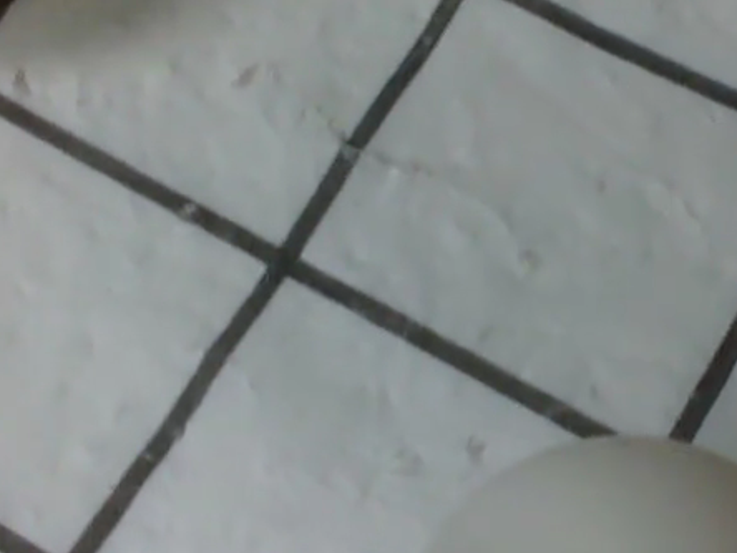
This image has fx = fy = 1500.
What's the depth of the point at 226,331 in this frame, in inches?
6.6 inches from the camera.
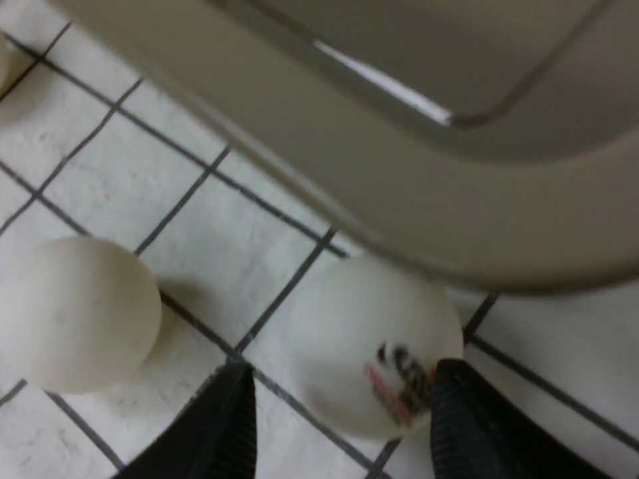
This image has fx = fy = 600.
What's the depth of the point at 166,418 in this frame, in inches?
6.4 inches from the camera.
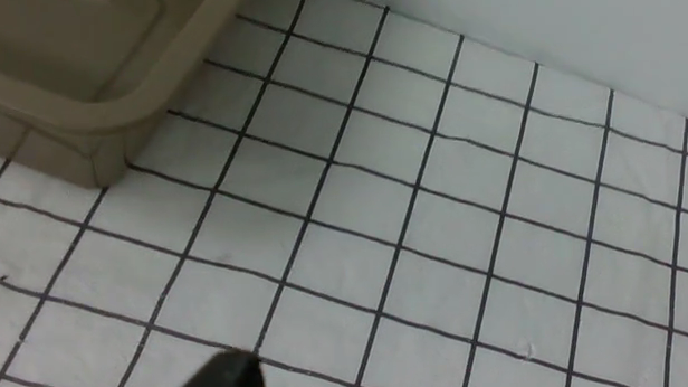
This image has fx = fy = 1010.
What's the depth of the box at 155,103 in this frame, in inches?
16.9 inches from the camera.
